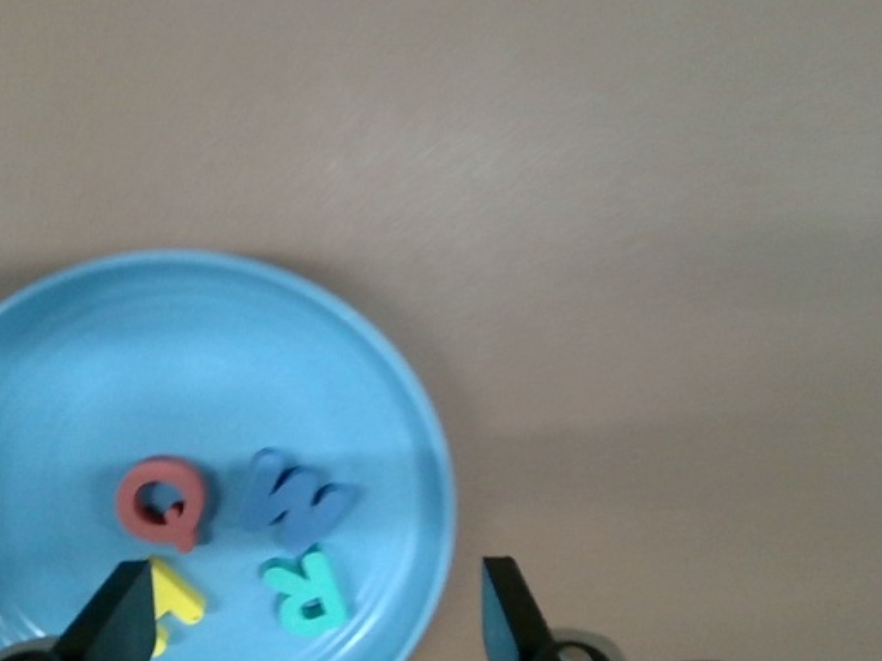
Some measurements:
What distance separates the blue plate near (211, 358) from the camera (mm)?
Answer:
245
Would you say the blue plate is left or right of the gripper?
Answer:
left
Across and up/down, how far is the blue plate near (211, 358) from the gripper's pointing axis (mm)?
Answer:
left 44 / up 41
